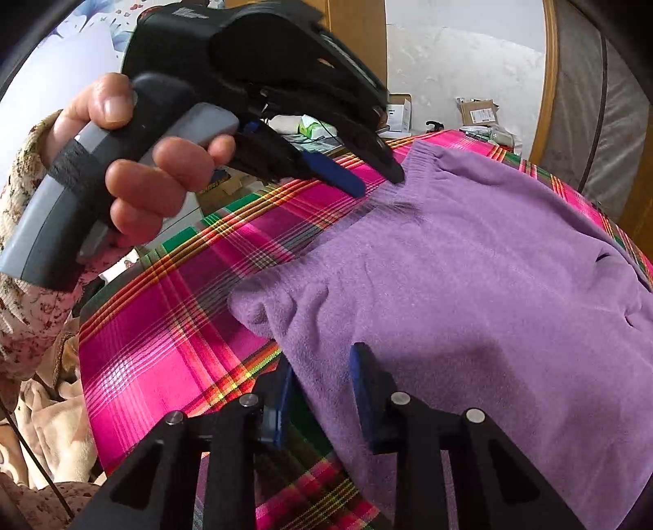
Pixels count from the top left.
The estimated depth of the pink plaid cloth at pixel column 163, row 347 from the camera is 5.4 inches.
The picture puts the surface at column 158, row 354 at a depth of 5.2 inches.
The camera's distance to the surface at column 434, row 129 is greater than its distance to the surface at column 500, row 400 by 42.7 inches.
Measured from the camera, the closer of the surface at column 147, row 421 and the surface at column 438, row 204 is the surface at column 147, row 421.
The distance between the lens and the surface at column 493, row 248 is 6.2 inches.
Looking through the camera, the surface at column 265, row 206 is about 9.2 inches away.
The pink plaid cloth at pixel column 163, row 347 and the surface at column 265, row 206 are 6.3 inches apart.
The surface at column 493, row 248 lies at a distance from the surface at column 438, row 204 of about 2.6 inches.
